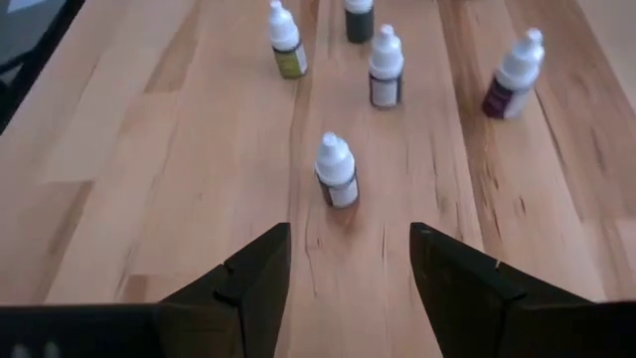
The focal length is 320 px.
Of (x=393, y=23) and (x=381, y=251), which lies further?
(x=393, y=23)

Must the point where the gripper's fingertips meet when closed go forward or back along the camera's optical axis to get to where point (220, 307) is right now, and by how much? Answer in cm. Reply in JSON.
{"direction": "back", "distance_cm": 5.4}

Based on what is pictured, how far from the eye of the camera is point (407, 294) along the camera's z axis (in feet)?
0.468

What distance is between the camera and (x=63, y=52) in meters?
0.266

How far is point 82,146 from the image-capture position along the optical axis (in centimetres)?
21.2

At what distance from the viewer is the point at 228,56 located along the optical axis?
0.234 m

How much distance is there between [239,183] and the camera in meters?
0.182

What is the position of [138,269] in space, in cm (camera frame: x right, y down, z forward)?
(-9.5, 4.6, 16.6)

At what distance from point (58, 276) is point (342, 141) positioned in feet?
0.550

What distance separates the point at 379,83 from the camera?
17.4 centimetres

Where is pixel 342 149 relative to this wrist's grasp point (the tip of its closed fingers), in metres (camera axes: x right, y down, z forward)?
(-0.002, -0.031, 0.024)

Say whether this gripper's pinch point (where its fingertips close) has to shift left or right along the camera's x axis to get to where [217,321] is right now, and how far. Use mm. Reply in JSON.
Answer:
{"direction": "left", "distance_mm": 27}

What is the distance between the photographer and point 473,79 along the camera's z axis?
0.195m

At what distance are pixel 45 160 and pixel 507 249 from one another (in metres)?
0.280

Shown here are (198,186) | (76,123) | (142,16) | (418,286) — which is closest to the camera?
(418,286)

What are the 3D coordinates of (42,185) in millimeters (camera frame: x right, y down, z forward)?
(-177, 3, 201)

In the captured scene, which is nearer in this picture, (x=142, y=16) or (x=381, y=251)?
(x=381, y=251)

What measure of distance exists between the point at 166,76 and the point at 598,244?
0.274m

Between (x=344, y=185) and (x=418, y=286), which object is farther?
(x=344, y=185)

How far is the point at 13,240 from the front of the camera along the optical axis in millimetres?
185

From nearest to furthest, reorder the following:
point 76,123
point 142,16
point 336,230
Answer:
point 336,230, point 76,123, point 142,16

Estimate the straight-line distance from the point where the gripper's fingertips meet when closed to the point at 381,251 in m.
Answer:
0.050

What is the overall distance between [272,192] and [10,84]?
249mm

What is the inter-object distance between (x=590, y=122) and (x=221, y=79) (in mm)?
224

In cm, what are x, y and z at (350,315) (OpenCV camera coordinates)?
(1.3, 6.0, 14.2)

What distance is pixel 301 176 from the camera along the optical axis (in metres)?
0.179

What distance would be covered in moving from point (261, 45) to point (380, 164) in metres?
0.132
